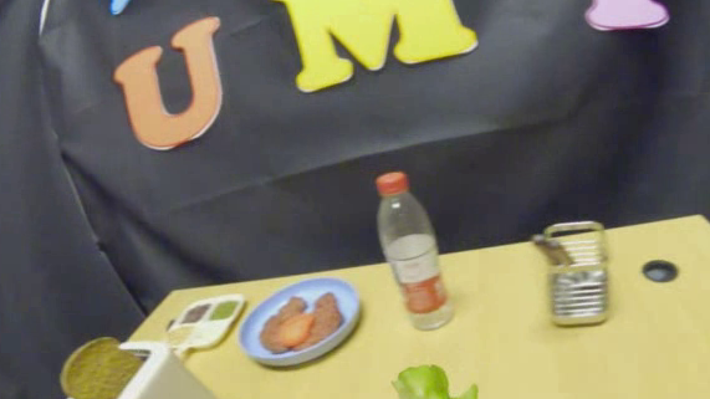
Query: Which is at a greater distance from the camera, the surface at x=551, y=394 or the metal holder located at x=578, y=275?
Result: the metal holder located at x=578, y=275
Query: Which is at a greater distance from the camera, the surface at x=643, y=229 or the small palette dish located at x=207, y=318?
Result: the small palette dish located at x=207, y=318
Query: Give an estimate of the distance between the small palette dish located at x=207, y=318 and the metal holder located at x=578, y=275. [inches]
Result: ~25.2 inches
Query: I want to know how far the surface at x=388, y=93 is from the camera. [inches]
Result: ~30.2 inches
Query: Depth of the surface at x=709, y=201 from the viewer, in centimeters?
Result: ~60.9 centimeters
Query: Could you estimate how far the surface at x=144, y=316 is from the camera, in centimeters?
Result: ~103.2 centimeters
